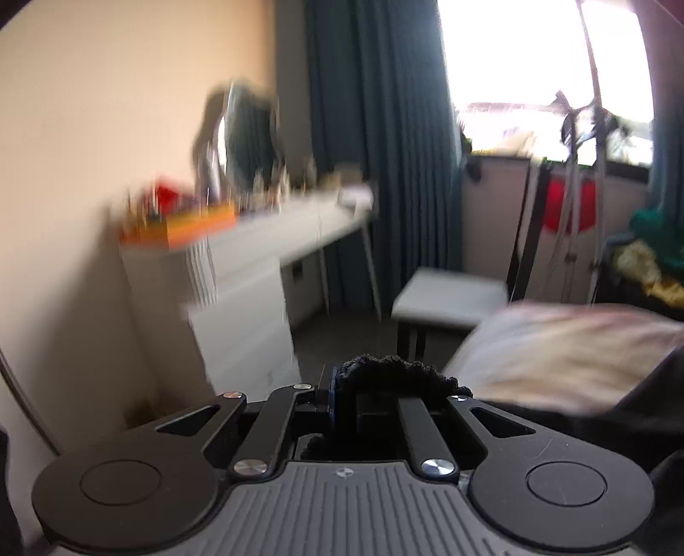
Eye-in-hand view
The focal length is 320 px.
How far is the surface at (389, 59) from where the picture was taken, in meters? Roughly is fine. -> About 1.46 m from the camera.
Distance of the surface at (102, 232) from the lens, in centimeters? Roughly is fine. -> About 89 cm.
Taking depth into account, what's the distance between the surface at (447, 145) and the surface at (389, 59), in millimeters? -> Around 623 mm, point to point.
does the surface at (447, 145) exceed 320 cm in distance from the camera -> no
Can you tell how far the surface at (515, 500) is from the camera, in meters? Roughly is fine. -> 0.05 m from the camera.
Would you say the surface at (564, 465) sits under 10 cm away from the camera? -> yes
